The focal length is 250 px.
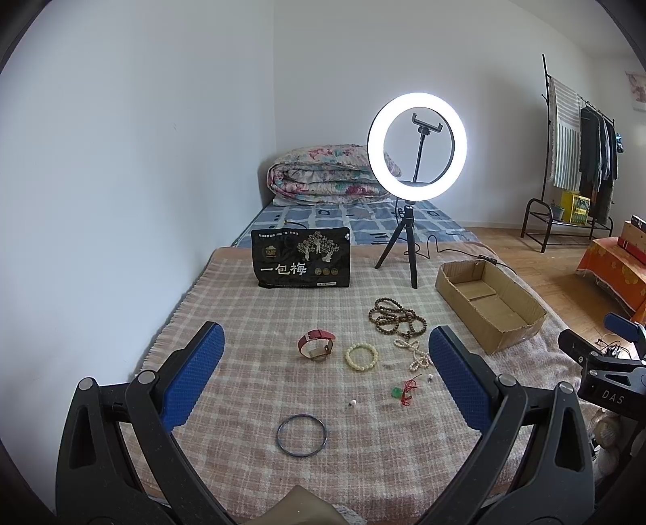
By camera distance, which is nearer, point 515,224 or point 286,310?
point 286,310

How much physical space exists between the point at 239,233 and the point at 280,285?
0.520 m

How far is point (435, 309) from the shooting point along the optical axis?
0.505 m

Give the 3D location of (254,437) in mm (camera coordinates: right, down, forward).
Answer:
(-97, 255, 267)

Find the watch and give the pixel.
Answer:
(316, 343)

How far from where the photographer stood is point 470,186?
1779 millimetres

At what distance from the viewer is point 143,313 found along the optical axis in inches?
16.01

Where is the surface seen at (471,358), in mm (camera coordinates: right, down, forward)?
(56, 39, 76)

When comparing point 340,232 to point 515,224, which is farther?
point 515,224

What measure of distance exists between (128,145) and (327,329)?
543 mm

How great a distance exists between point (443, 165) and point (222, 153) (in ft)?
5.399

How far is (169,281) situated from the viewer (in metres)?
0.518

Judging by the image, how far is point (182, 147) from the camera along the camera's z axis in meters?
0.540

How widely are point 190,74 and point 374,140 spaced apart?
553mm

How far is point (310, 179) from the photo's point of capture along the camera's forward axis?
4.321ft

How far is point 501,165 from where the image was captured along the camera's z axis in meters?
1.662

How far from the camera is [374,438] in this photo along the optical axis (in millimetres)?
266

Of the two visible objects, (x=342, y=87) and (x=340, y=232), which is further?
(x=342, y=87)
